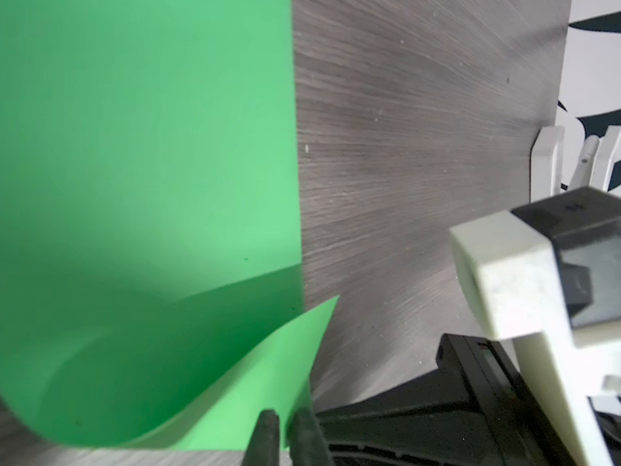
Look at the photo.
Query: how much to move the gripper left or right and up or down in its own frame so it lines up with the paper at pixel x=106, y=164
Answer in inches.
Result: It's 1.7 in left and 2.6 in up in the gripper's frame.
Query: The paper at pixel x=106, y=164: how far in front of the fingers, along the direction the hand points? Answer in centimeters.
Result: 2.0 cm or so.
